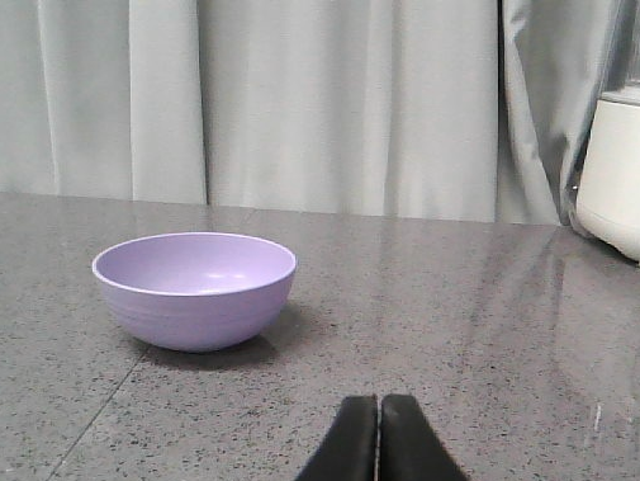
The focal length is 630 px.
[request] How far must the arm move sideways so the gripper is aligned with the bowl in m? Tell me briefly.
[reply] Estimate: 0.121m to the left.
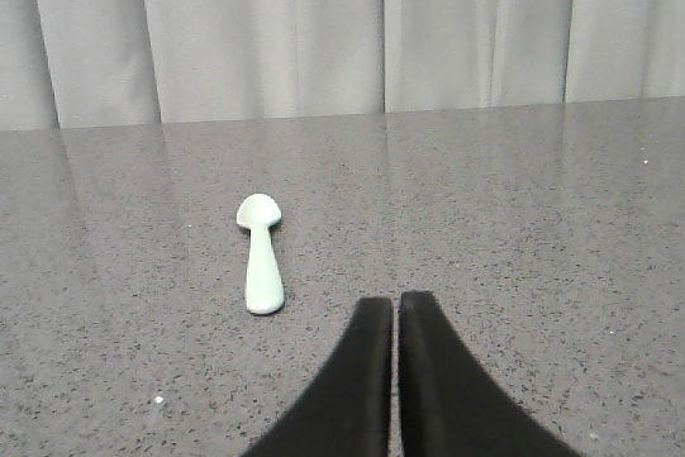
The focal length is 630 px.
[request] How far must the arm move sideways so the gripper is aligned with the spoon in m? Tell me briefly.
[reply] Estimate: 0.094m to the left.
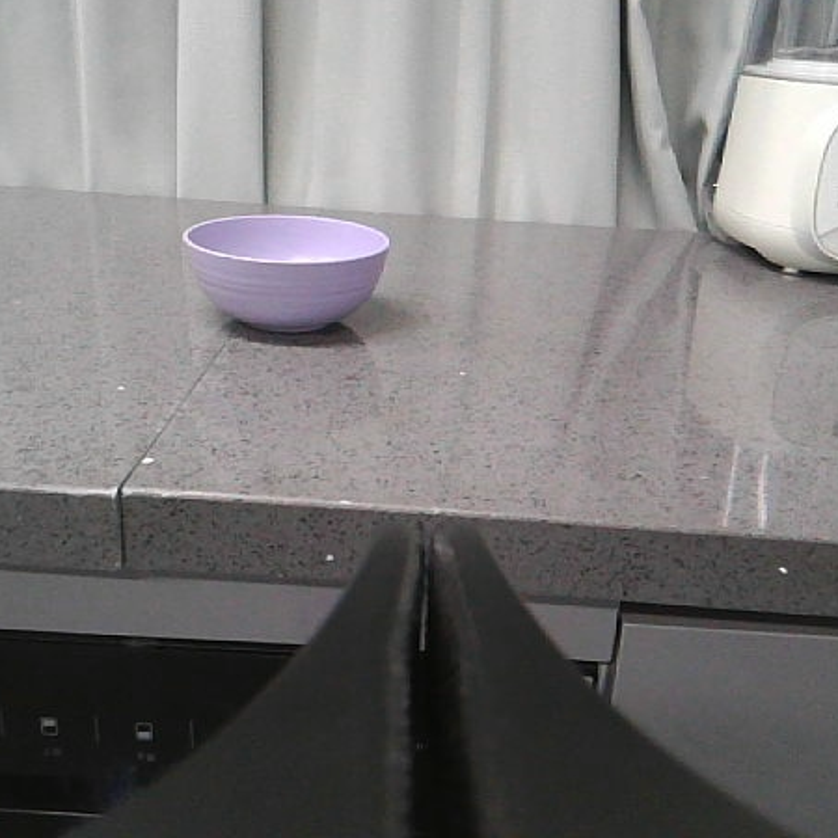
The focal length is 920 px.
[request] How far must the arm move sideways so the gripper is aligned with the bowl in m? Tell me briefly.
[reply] Estimate: 0.085m to the left.
